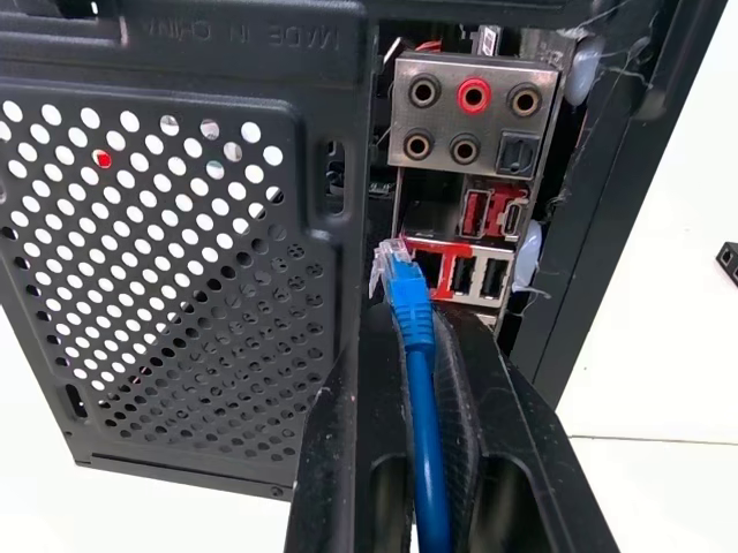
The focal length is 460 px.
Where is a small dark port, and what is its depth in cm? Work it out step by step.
Location: (496, 271)
Opposite edges: (490, 298), (498, 259)
Apparent size = √((498 − 490)² + (298 − 259)²) = 40 px
Real size ≈ 1.2 cm
Distance = focal length × real size / apparent size = 460 × 1.2 / 40 = 13.8 cm
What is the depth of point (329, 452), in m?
0.061
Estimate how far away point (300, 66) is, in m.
0.104
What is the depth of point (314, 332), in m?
0.146
